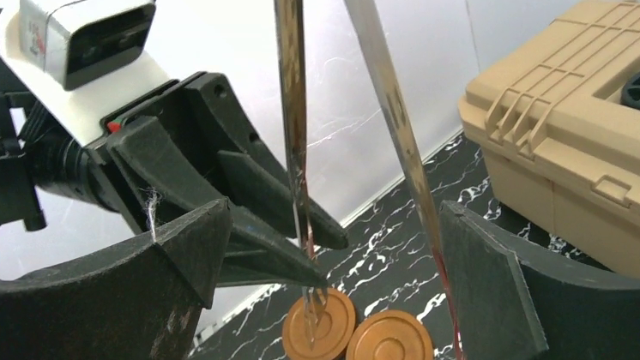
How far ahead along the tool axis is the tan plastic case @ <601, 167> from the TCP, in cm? The approach-axis offset between the TCP and the tan plastic case @ <601, 167> is 11.5 centimetres.
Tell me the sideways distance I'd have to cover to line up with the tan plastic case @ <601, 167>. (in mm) The arm's lateral step to align the jaws with the tan plastic case @ <601, 167> is 222 millimetres right.
